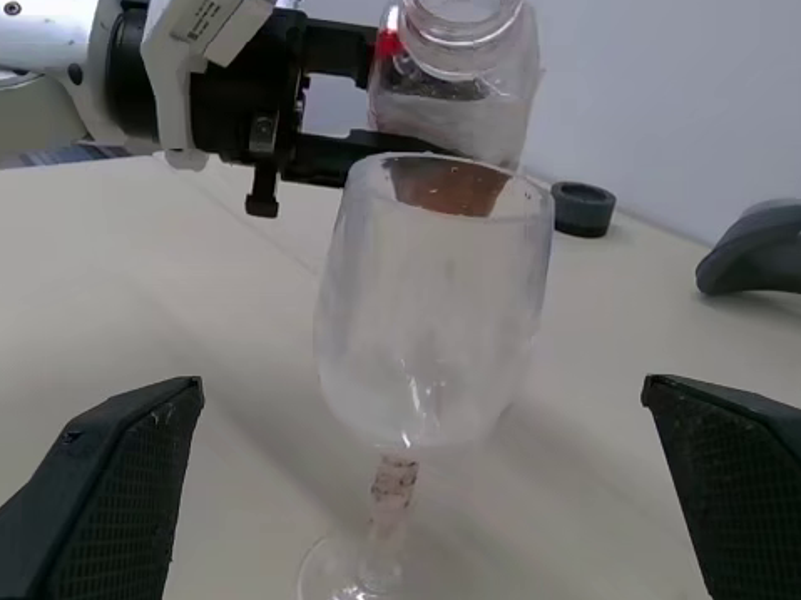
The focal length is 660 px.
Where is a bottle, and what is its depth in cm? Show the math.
Position in the image: (457, 59)
Endpoints: (381, 25), (538, 65)
Size in pixels = sqrt((538 - 381)^2 + (65 - 25)^2) = 162 px
Physical size ≈ 5.4 cm
Depth = focal length * physical size / size in pixels = 660 * 5.4 / 162 = 22.0 cm
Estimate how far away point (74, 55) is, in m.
0.235
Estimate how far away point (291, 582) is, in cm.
27.7
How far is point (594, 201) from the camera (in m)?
0.638
